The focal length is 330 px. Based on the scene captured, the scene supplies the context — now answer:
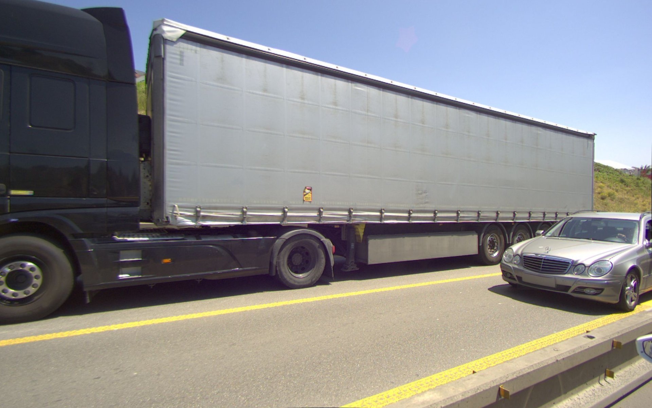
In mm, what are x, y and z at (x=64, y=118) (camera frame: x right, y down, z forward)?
(-3743, -1193, 4731)

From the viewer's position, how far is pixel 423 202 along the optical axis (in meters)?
7.50

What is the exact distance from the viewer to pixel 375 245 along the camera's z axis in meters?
7.04

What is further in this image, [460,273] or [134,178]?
[460,273]

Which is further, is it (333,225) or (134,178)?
(333,225)

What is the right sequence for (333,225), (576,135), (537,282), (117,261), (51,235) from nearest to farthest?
(51,235) < (117,261) < (537,282) < (333,225) < (576,135)

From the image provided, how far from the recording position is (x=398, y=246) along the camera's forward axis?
7.19 metres

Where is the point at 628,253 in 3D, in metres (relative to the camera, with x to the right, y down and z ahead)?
(4.90, 0.74, 5.46)

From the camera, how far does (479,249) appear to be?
869 centimetres

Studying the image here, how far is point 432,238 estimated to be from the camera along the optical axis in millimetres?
7806

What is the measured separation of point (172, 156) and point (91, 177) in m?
1.02

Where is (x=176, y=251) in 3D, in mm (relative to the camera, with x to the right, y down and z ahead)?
(-2329, 653, 5109)

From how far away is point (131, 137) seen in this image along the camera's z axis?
445cm

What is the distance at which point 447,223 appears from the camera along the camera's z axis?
885 cm

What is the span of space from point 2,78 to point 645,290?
31.1 feet

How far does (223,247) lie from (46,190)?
2.31 metres

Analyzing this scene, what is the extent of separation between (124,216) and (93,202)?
1.26 ft

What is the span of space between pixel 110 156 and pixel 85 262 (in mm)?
1374

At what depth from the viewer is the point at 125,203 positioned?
4596 mm

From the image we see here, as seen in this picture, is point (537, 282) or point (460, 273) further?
point (460, 273)

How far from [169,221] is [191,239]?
459 mm

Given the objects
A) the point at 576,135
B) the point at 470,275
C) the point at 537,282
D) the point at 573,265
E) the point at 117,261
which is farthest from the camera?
the point at 576,135

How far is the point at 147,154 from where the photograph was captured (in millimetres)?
4718
